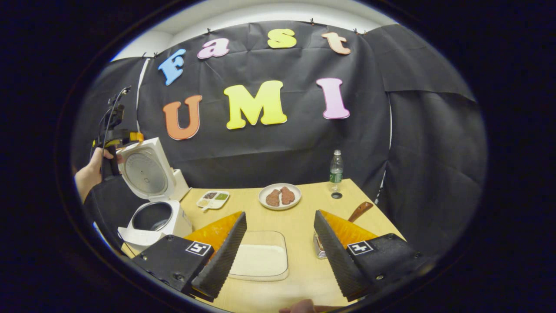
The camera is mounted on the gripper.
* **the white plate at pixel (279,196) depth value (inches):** 26.1
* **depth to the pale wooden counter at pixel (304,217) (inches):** 19.8
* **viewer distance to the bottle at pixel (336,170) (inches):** 24.2
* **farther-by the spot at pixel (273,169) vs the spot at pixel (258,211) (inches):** 11.3
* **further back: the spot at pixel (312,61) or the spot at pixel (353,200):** spot at pixel (312,61)
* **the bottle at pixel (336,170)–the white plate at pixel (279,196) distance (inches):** 12.0
